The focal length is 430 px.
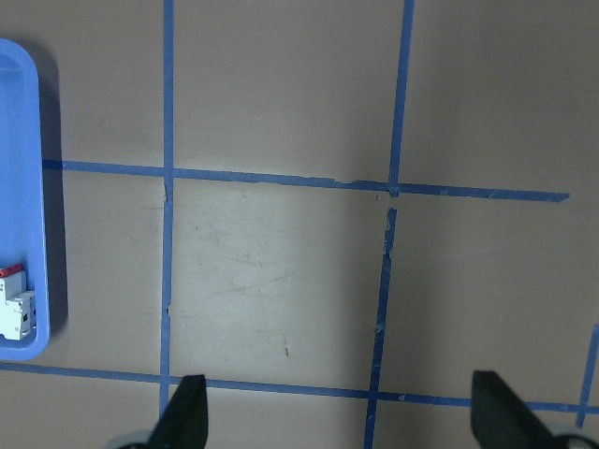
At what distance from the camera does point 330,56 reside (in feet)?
1.446

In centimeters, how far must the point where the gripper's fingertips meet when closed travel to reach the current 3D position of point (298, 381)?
36.1

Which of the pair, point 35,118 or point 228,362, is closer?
point 35,118

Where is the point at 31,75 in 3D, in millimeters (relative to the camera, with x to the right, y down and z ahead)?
(-263, -147, 421)

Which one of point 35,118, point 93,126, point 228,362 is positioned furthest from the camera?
point 228,362

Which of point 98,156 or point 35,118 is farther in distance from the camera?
point 98,156

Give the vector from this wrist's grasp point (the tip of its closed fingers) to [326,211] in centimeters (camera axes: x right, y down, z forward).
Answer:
(1.4, -7.3, 30.7)

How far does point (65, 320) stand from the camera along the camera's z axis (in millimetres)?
493

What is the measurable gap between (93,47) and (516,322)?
539 mm

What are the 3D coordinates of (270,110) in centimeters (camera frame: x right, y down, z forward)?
(-3.3, -12.0, 45.1)

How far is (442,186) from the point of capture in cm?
46.0

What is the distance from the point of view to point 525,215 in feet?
1.520

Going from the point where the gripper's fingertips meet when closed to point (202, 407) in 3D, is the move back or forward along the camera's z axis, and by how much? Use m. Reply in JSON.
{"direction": "back", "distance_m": 0.020}

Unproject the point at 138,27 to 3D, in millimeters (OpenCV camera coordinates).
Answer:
(-165, -202, 440)

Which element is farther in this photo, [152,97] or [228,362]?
[228,362]

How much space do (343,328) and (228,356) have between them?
13.4 centimetres

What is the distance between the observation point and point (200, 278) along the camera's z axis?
1.581ft

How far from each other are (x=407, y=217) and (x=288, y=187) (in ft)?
0.431

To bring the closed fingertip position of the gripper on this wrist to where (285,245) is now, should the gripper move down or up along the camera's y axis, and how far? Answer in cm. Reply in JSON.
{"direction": "up", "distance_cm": 3.6}

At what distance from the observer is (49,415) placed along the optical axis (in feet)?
1.684

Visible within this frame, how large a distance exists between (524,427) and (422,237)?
0.368 meters

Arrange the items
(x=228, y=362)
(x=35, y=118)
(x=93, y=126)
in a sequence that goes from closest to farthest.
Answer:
1. (x=35, y=118)
2. (x=93, y=126)
3. (x=228, y=362)

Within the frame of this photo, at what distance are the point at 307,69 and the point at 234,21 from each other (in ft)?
0.287

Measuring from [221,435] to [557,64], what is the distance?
0.548m

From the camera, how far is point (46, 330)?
0.462 meters

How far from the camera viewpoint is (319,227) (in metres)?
0.470

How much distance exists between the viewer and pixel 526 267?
47.2 cm
